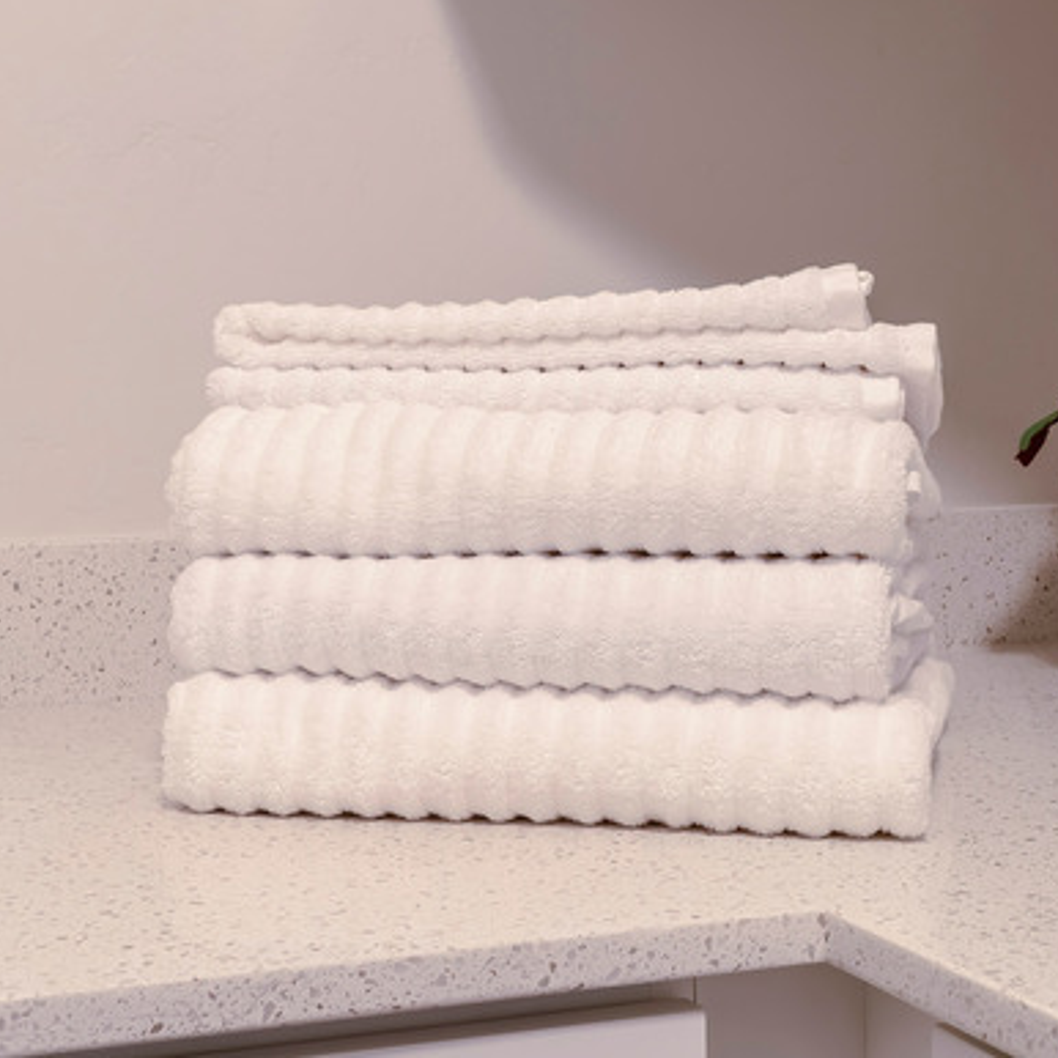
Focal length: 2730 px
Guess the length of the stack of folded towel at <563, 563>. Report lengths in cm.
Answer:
32.2 cm
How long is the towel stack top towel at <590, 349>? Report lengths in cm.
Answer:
32.6 cm
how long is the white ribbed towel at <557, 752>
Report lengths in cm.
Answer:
33.1 cm
